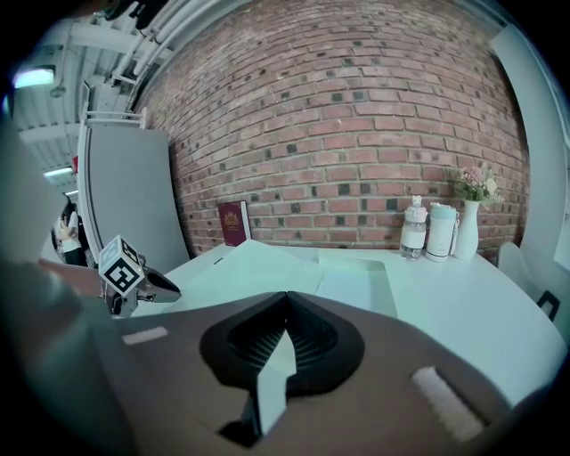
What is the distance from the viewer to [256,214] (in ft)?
2.004

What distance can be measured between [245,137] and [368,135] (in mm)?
497

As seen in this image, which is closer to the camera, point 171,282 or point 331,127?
point 171,282

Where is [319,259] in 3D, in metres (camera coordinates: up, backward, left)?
(-0.108, -0.411, -0.099)

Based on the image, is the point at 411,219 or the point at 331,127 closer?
the point at 411,219

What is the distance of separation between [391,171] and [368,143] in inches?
4.97

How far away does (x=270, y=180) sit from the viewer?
0.544 metres

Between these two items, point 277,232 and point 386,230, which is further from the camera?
point 277,232

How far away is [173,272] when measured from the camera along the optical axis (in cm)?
43.2

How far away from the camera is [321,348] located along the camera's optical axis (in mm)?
61

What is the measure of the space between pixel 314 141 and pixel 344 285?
48.3 cm

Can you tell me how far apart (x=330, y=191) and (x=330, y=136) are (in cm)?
20.0

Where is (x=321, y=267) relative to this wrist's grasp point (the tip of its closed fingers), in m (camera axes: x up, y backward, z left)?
(-0.077, -0.290, -0.112)

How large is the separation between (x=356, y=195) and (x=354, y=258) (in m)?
0.238

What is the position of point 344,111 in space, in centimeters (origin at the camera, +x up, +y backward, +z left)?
(40.7, -37.5, -20.2)

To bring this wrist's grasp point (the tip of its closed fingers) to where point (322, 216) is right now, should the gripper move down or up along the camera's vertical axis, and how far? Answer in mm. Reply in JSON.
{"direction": "up", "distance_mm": 87}

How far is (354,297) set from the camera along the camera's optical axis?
0.266 metres

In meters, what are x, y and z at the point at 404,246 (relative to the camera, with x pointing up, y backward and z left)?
(-0.067, -0.350, -0.376)

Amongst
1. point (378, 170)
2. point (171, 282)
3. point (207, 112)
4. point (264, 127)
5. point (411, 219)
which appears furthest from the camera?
point (207, 112)

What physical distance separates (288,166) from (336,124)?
0.241m

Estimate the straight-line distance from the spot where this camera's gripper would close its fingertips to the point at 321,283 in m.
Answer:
0.261

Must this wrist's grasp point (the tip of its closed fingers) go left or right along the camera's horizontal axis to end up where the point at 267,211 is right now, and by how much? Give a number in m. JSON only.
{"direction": "left", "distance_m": 0.082}

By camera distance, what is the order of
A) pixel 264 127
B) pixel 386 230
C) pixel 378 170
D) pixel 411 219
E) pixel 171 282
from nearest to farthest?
pixel 171 282
pixel 411 219
pixel 378 170
pixel 386 230
pixel 264 127

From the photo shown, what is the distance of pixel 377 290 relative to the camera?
0.263 m

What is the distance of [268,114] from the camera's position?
46.0cm

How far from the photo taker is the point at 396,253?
40.5 centimetres

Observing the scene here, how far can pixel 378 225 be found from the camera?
0.453 meters
